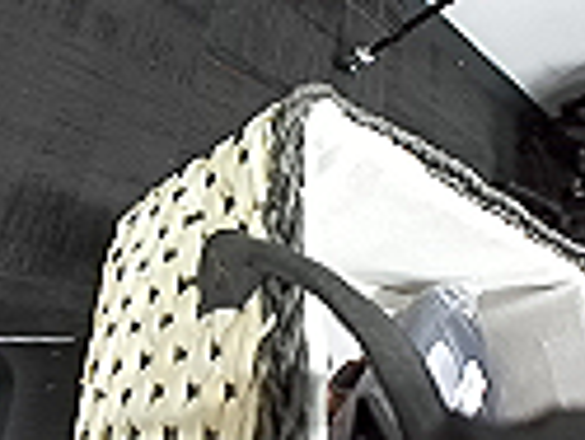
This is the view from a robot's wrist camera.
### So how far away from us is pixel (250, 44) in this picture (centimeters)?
Approx. 110.8 centimeters

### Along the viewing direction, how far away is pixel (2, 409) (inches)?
Approx. 25.7 inches

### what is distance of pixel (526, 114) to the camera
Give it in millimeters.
Approx. 1983 millimeters

